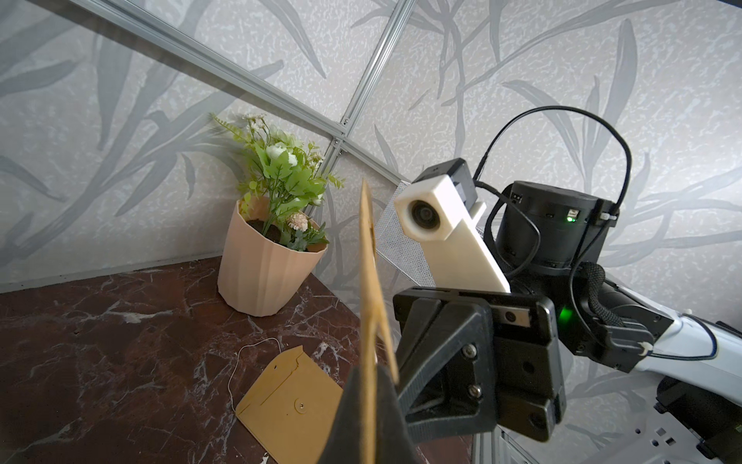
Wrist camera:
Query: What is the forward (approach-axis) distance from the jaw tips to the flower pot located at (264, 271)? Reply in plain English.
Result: Only counting the approach direction, the flower pot located at (264, 271) is forward of the fingertip plane by 0.341 m.
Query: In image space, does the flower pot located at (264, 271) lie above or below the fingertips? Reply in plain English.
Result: The flower pot located at (264, 271) appears above the fingertips in the photo.
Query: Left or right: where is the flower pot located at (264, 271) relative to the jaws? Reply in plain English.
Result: To grasp the flower pot located at (264, 271), the jaws have to slide left.
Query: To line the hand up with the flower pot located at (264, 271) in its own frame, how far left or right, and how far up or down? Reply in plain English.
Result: To line the gripper up with the flower pot located at (264, 271) in its own frame, it should move 0.197 m to the left and 0.196 m down.
